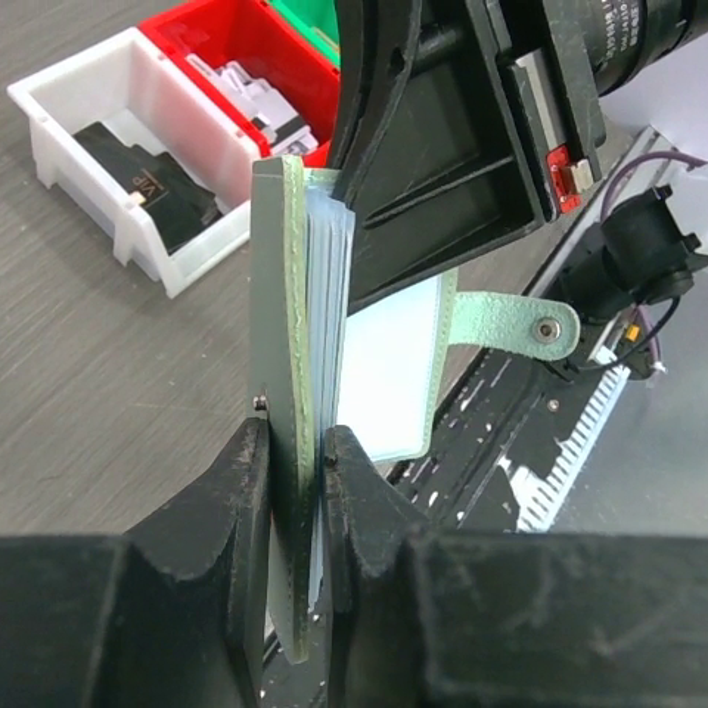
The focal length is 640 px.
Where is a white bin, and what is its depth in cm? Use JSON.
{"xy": [117, 87], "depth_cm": 52.5}
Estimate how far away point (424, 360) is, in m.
0.221
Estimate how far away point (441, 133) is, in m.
0.192
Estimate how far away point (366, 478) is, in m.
0.106
